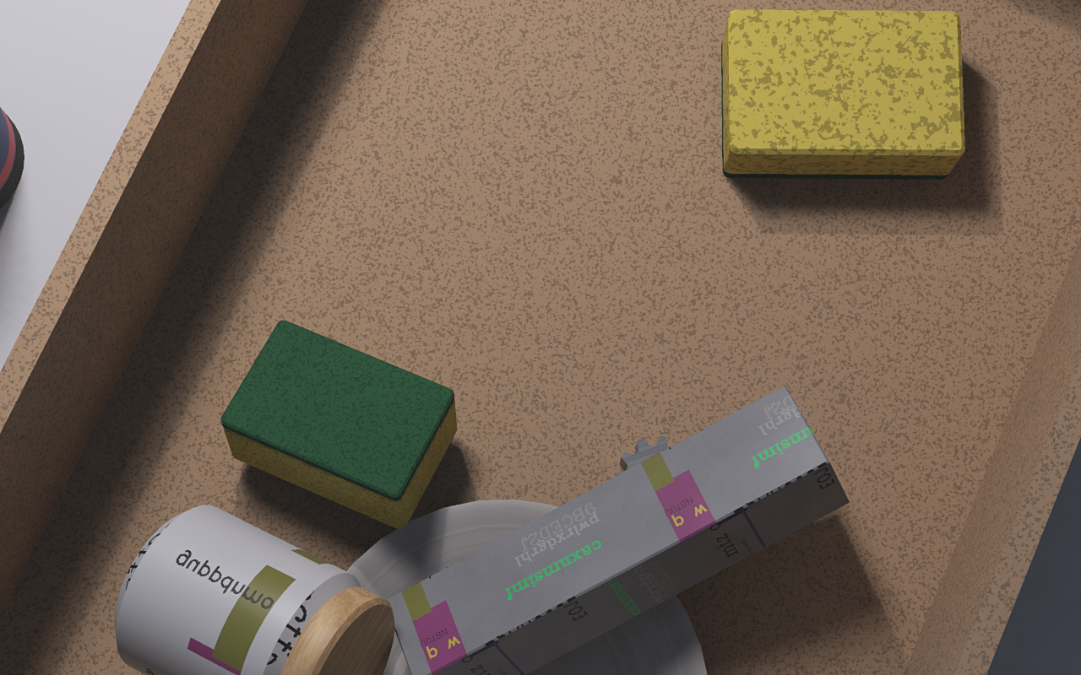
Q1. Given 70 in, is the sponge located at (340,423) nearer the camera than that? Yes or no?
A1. Yes.

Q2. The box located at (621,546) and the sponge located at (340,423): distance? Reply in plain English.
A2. Looks like 5.2 in.

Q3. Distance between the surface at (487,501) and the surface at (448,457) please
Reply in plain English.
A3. Approximately 1.4 in.

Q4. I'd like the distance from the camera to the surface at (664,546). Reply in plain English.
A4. Depth: 31.2 in.

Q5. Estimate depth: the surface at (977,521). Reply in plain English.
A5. Close to 33.1 in.

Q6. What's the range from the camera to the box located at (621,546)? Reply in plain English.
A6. Maybe 31.5 in.

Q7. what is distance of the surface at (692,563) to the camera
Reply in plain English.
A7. About 31.8 in.

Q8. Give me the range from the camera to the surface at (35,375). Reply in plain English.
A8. Approximately 30.5 in.

